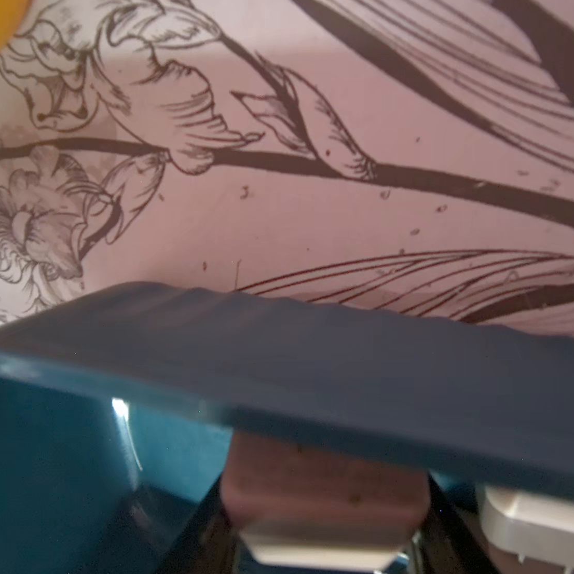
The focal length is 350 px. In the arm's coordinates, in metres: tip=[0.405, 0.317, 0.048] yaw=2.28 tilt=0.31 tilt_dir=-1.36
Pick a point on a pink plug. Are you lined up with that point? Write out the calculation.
Pink plug: at (323, 496)
Going straight down, the gripper lands at: (326, 483)
Gap right in the image ≈ 0.006 m
Gap up in the image ≈ 0.022 m (as if seen from straight overhead; perspective puts the point's pixel below the landing spot)
Image right, in the arm's axes = (cos(yaw), sin(yaw)) = (cos(2.28), sin(2.28)) = (-0.651, 0.759)
Image up, in the arm's axes = (-sin(yaw), cos(yaw)) = (-0.759, -0.651)
Move = gap right × image right + gap up × image up = 0.006 × (-0.651, 0.759) + 0.022 × (-0.759, -0.651) = (-0.021, -0.010) m
New position = tip + move = (0.405, 0.317) + (-0.021, -0.010) = (0.384, 0.307) m
Length of the move = √((-0.021)² + (-0.010)²) = 0.023 m
Lined up (within 0.02 m)? 0.023 ≥ 0.02, so no
